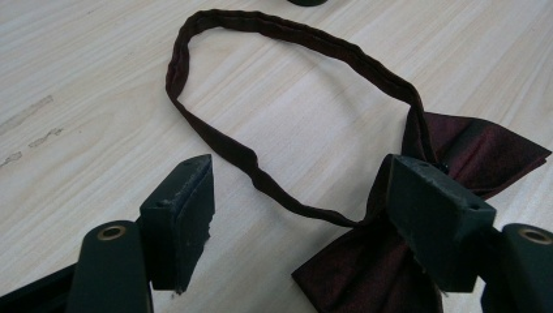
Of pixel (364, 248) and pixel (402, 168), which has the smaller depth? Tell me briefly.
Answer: Between pixel (364, 248) and pixel (402, 168), the one that comes first in depth is pixel (402, 168).
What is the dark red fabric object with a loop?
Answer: It is a bow tie.
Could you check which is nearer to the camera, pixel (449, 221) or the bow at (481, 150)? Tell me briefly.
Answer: Between pixel (449, 221) and the bow at (481, 150), the one closer to the camera is pixel (449, 221).
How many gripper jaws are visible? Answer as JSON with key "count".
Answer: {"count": 2}
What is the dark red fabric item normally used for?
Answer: Wearing around the neck
